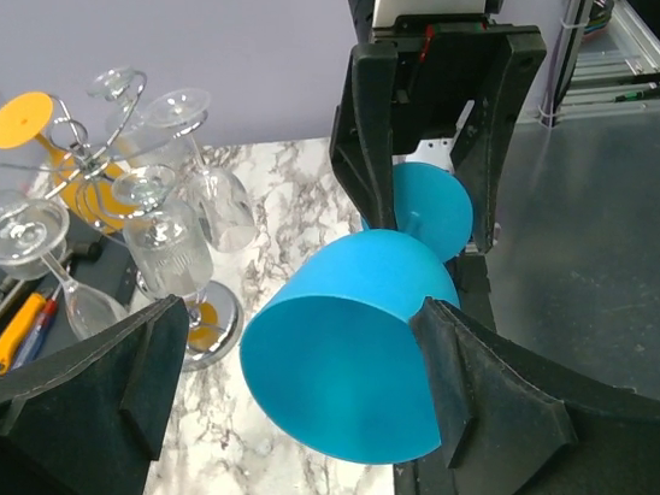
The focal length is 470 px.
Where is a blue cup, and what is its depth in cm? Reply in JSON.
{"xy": [334, 369], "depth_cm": 21.5}
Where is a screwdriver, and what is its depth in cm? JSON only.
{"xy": [31, 347], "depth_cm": 65.2}
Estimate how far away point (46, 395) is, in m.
0.076
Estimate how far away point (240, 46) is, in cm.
82.8
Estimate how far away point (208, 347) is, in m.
0.671
